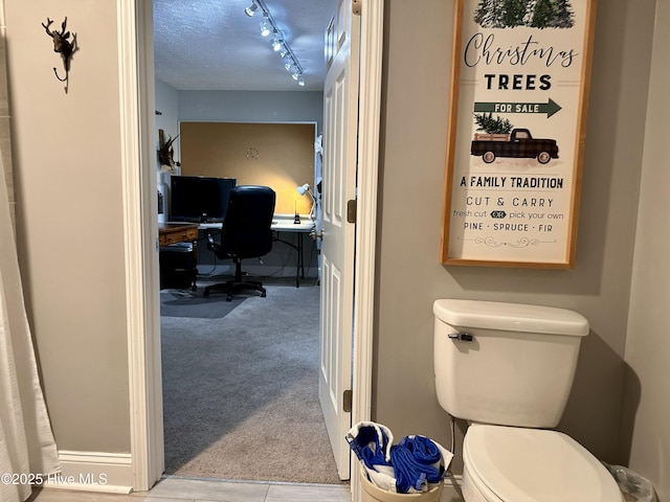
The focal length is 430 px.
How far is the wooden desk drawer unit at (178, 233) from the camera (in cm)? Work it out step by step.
Opposite edges: (158, 235), (198, 234)
Actual span: about 36.9 cm
Span in pixels = sqrt((198 - 158)^2 + (235 - 234)^2) = 40 px
Distance from the camera = focal length * actual span / span in pixels = 430 * 36.9 / 40 = 396.7 cm
